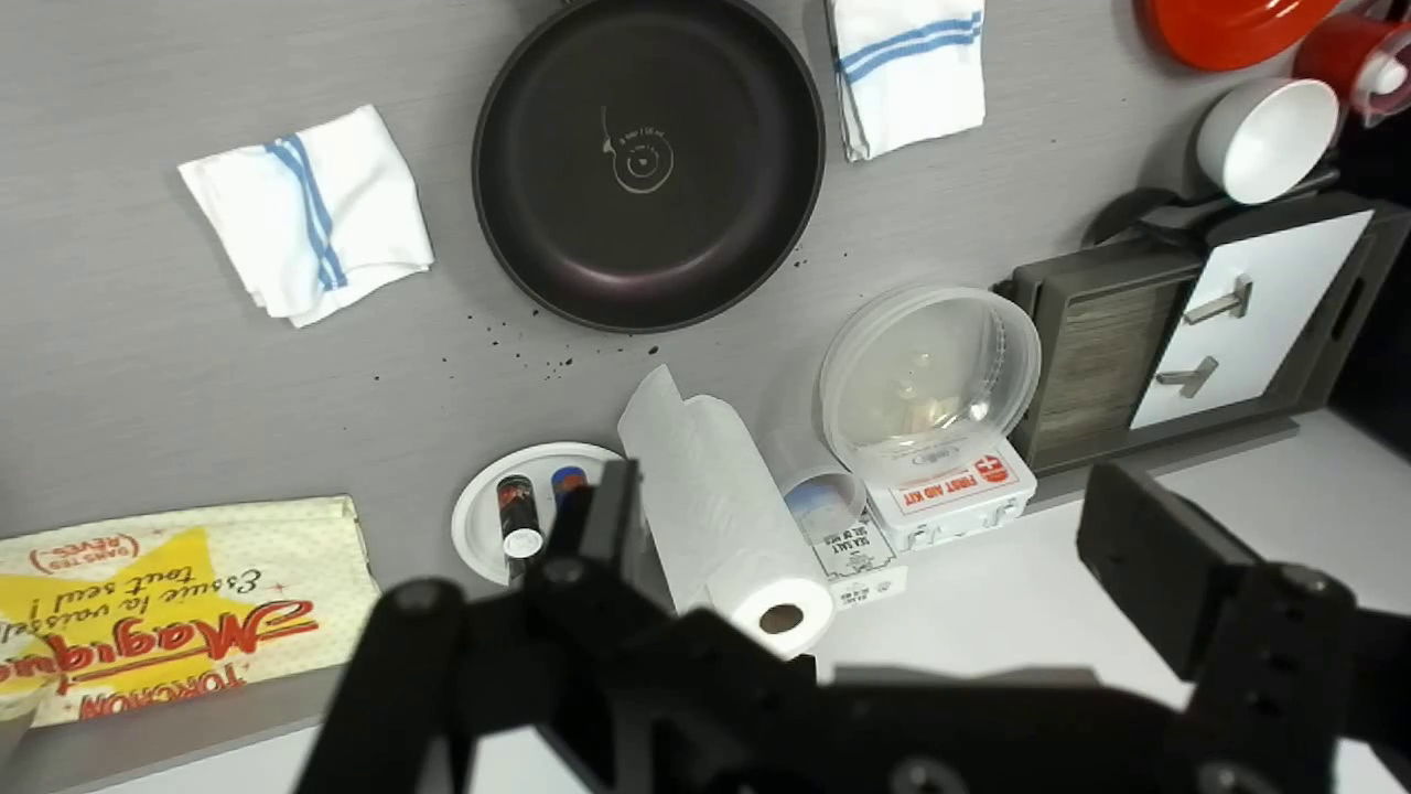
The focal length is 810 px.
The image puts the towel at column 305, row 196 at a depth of 0.654 m.
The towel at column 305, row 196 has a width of 0.161 m.
